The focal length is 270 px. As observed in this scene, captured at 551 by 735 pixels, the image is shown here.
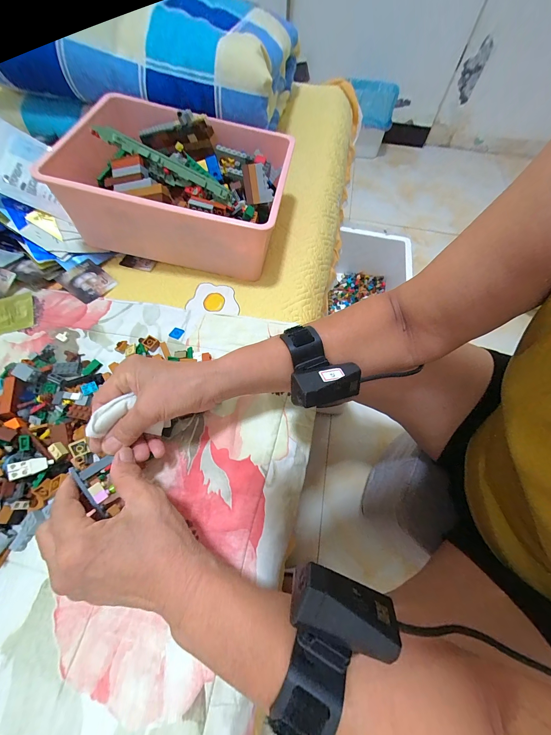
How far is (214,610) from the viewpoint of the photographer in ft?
0.593

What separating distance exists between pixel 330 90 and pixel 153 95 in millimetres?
533

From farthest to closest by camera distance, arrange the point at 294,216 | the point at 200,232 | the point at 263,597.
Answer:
the point at 294,216, the point at 200,232, the point at 263,597

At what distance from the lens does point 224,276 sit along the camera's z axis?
0.439 m

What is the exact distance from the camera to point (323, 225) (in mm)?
519

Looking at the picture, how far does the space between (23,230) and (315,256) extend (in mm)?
446

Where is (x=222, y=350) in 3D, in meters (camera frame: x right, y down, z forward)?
(-0.072, -0.022, 0.370)

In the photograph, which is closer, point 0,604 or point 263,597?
point 263,597

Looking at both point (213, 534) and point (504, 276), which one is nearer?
point (504, 276)

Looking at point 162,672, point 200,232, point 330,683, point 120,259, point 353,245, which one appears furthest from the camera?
point 353,245

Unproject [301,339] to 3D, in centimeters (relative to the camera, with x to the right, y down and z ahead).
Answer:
(2.7, -2.9, 27.7)

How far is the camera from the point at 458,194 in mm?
1426

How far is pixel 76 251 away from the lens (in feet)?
1.398

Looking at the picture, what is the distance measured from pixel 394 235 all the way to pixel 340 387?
0.837 meters

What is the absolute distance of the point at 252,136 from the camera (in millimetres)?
481

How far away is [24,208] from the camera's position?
16.19 inches

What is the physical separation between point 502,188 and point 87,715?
2.176 meters

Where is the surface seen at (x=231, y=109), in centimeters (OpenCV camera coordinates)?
(-7.3, -42.8, 45.5)

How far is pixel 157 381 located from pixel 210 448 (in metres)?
0.110

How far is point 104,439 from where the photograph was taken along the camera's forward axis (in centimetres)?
24.9

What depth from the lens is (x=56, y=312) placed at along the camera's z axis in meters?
0.394

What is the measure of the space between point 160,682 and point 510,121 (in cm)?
237.0
